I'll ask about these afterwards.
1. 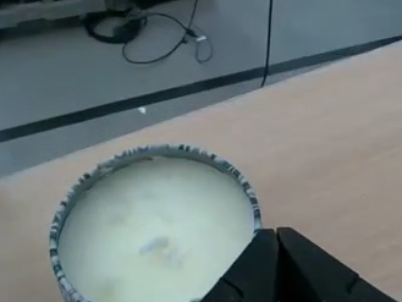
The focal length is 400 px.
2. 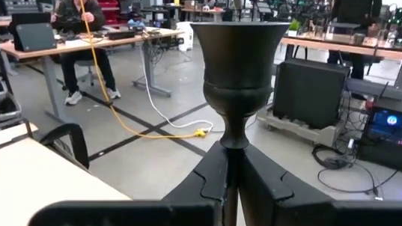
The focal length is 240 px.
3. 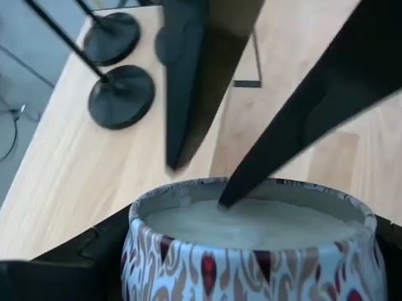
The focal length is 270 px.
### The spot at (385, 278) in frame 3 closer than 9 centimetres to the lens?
yes

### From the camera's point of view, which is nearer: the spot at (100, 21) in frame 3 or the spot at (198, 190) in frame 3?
The spot at (198, 190) in frame 3, it seems.

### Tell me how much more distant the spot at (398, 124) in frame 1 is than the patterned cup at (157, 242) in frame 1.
Just about 6.7 centimetres.

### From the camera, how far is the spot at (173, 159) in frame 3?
Around 10.1 centimetres.

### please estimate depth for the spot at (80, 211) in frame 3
Maybe 22.8 centimetres.

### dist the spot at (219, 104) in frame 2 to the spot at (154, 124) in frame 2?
approx 240.0 centimetres

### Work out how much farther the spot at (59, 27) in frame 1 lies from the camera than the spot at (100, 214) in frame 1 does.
201.3 centimetres farther.

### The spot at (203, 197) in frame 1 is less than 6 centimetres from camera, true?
no

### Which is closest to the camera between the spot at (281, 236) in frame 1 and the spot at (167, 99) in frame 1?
It's the spot at (281, 236) in frame 1.

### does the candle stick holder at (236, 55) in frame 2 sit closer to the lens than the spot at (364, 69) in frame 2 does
yes

